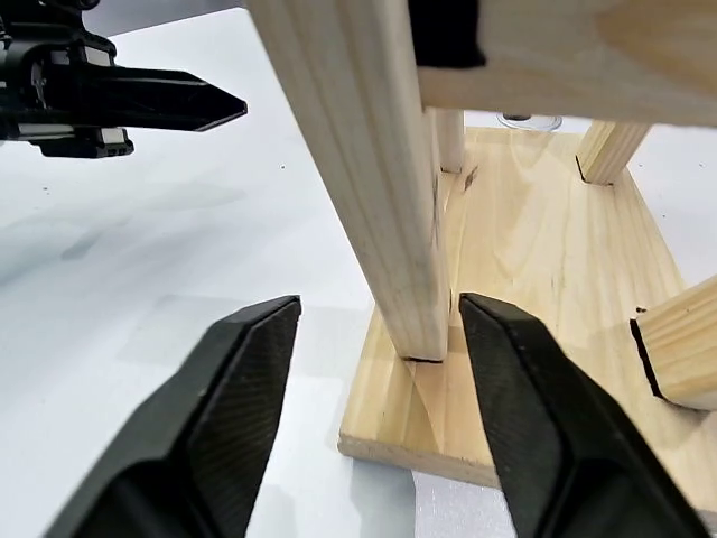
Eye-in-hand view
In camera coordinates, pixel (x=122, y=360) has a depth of 7 inches.
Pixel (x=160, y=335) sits 7 inches from the camera.
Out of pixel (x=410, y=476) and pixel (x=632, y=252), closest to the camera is pixel (x=410, y=476).
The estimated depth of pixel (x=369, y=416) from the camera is 5 inches.
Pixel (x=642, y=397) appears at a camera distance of 5 inches.
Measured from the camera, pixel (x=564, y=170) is 9 inches away.
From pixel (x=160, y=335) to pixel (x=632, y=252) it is 10 inches.
